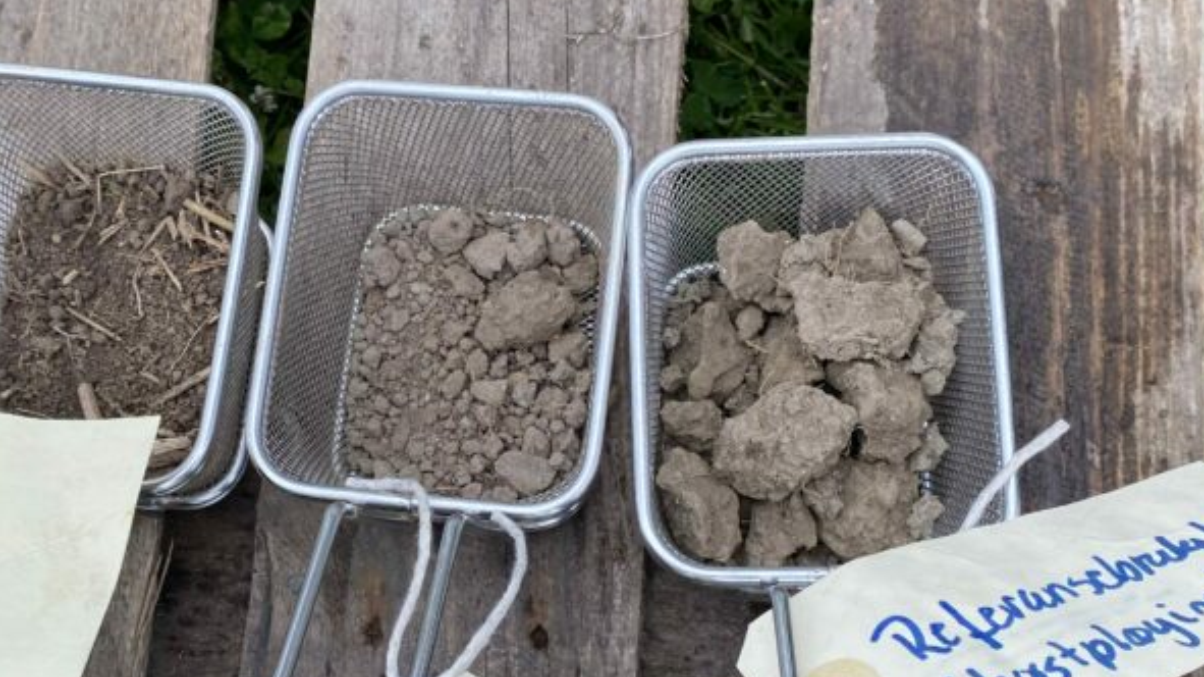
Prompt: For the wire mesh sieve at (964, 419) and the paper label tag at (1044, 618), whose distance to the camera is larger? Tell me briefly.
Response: That's the wire mesh sieve.

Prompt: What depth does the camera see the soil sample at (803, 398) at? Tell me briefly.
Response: That's 429 millimetres.

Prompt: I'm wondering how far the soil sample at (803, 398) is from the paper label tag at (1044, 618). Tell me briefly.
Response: It's about 90 millimetres.

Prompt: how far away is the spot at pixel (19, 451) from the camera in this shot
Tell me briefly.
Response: That's 399 millimetres.

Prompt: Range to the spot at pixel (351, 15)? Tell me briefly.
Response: Approximately 480 millimetres.

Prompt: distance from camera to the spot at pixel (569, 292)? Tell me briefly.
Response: About 469 millimetres.

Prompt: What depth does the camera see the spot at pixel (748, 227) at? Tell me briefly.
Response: Roughly 454 millimetres.

